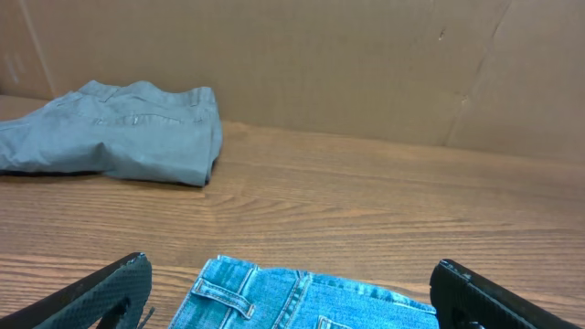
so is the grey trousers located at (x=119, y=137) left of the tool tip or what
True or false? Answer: True
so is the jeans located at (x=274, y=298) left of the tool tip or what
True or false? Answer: True
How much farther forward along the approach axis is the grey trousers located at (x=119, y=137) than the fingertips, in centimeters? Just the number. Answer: 29.9
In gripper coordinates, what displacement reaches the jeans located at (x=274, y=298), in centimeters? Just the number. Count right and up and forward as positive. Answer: (-1.7, -15.4, 11.7)
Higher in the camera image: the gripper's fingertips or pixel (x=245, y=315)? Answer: The gripper's fingertips
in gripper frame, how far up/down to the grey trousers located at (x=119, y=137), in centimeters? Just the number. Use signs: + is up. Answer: -6.8
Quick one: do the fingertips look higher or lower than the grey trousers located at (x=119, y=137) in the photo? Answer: Lower
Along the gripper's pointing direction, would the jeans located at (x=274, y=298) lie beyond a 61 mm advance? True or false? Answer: True
